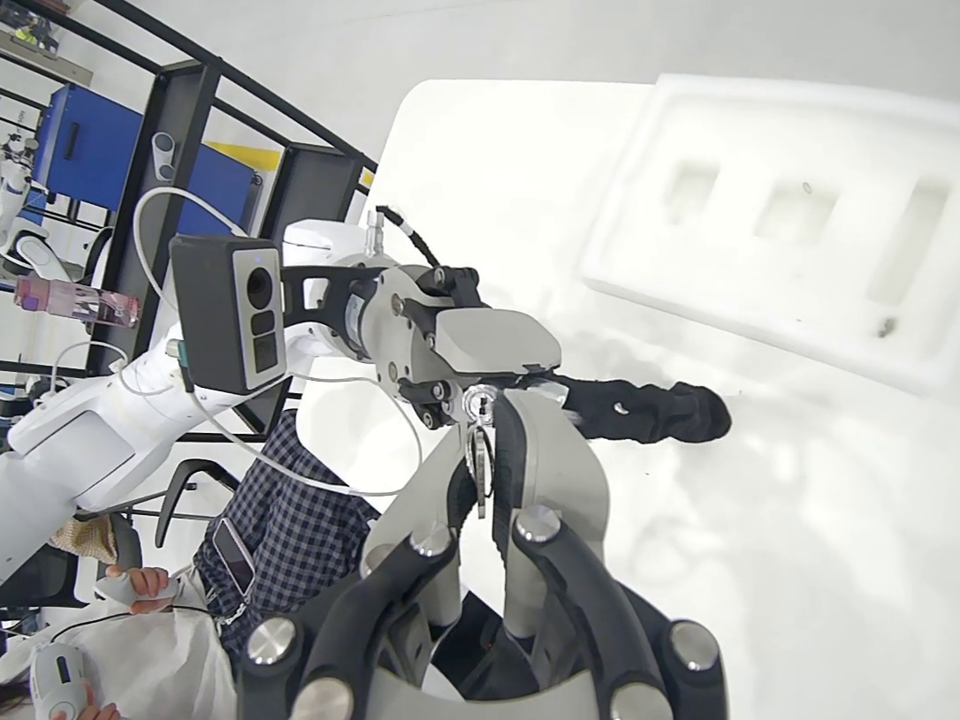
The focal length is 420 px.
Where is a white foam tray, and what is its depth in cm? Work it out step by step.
Pixel: (843, 226)
Endpoints: (769, 343), (852, 87)
Size in the image = √((852 − 769)² + (343 − 87)²) = 269 px
True size ≈ 21.6 cm
Depth = focal length × true size ÷ size in the image = 420 × 21.6 ÷ 269 = 33.7 cm
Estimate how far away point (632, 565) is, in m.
0.42
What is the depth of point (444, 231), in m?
0.57
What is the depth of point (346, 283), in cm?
27.0
